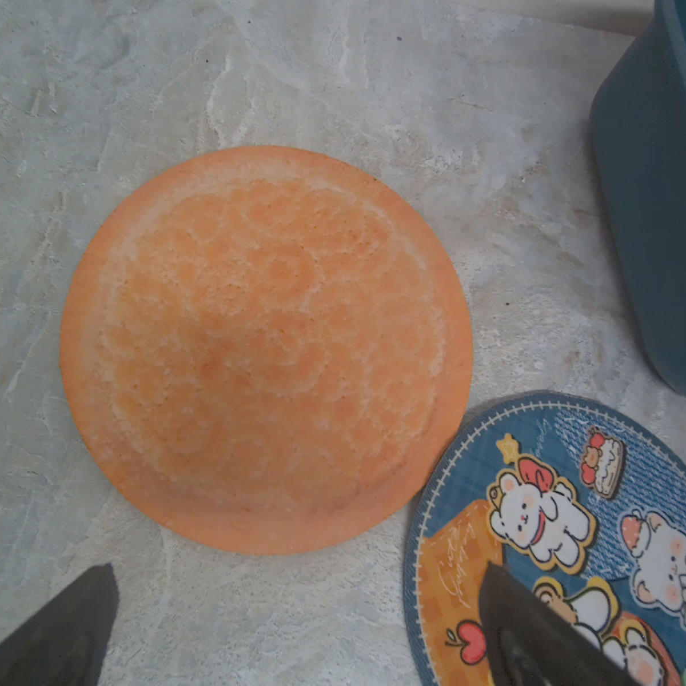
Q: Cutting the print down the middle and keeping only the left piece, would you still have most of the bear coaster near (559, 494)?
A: no
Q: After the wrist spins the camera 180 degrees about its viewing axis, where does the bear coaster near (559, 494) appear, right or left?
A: left
